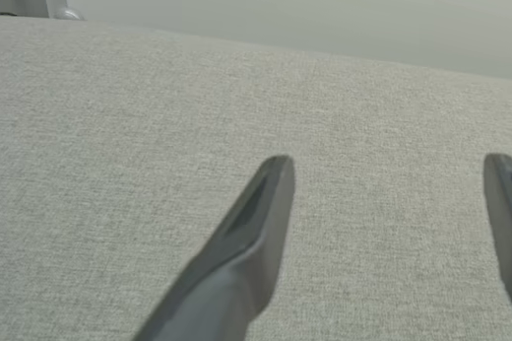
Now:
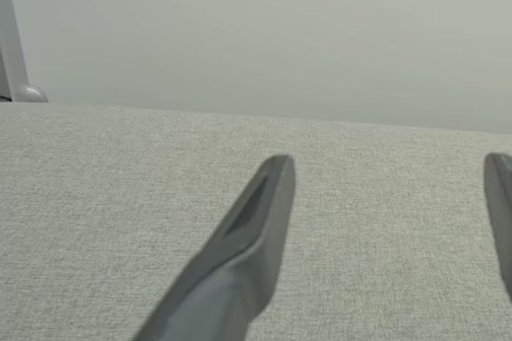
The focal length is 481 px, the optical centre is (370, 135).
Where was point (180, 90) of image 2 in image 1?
[220, 22]
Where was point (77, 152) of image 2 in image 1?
[128, 71]
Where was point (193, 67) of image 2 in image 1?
out of view
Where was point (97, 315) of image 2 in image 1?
[160, 233]
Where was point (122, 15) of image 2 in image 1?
out of view
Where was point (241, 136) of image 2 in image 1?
[293, 67]
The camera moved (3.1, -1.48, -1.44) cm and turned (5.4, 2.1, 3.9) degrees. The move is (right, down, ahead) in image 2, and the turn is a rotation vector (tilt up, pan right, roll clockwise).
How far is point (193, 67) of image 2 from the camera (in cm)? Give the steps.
Match in image 1: out of view, so can't triangulate
Depth by eye ~ 68.2 cm
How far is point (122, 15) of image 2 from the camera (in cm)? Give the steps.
Match in image 1: out of view, so can't triangulate
Depth by eye ~ 64.3 cm
